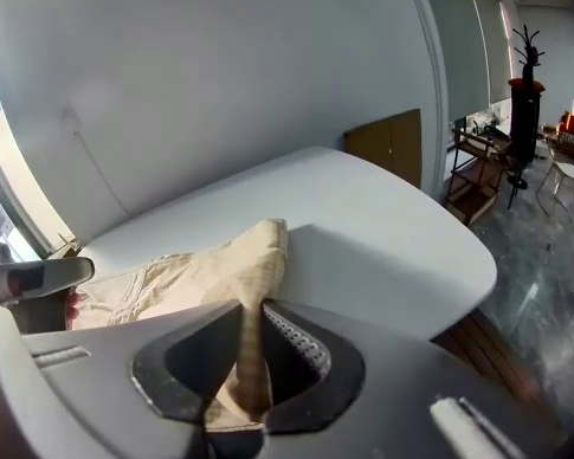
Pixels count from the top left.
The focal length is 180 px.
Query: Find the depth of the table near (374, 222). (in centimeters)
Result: About 25 centimeters.
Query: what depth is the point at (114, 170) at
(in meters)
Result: It's 0.51 meters away.
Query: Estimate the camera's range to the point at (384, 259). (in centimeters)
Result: The camera is 21 centimeters from the point at (384, 259).
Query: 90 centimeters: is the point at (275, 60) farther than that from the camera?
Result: no
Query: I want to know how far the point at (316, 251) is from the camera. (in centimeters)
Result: I'd say 25 centimeters.
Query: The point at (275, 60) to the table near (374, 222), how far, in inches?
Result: About 28 inches, straight-line.
